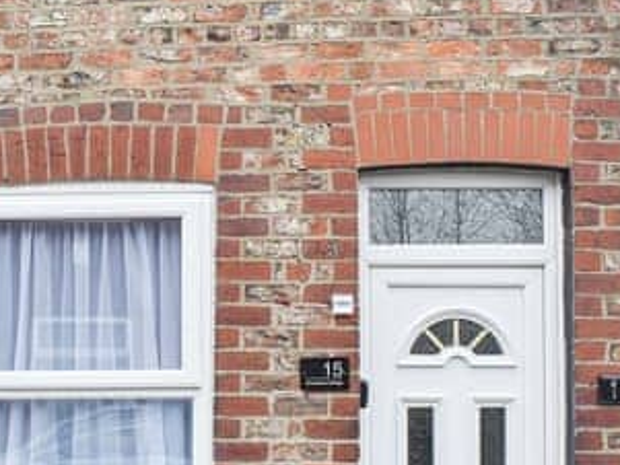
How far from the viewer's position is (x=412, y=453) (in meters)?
5.59

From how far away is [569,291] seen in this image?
563 centimetres

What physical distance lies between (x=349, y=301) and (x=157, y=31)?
143cm

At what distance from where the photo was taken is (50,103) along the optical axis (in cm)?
552

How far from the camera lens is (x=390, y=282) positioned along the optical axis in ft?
18.5

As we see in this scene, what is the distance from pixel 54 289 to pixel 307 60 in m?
1.48

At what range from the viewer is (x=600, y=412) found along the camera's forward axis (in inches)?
217

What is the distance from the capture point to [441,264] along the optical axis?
223 inches

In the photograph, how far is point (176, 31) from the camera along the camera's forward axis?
5.58 meters

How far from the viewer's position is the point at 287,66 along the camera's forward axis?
558cm

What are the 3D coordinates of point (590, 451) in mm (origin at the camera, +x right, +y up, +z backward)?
(1179, -927, -5492)

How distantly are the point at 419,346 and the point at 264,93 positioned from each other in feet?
4.21

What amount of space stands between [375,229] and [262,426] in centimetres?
101

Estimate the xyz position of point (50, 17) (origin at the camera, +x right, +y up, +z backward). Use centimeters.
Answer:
(-112, 93, -557)

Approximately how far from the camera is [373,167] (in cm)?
556

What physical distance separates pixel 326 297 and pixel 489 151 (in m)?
0.92

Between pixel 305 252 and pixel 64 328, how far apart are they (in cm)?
111

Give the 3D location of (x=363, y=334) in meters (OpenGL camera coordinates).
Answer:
(0.23, -0.44, -5.60)
